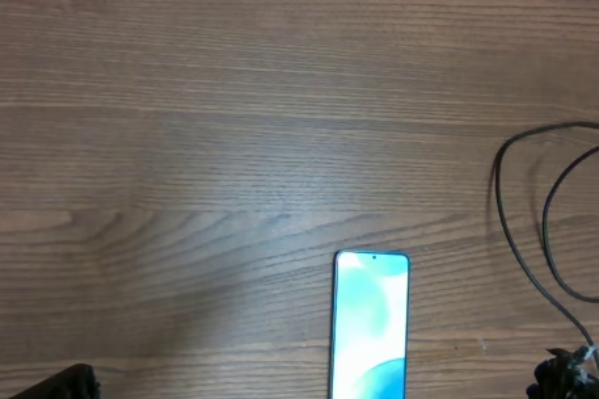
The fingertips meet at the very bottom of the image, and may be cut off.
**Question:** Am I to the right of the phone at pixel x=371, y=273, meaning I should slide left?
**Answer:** No.

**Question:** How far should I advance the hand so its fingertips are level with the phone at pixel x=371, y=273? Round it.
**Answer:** 28 cm.

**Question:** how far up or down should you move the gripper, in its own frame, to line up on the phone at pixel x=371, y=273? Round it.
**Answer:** Down: 14 cm.

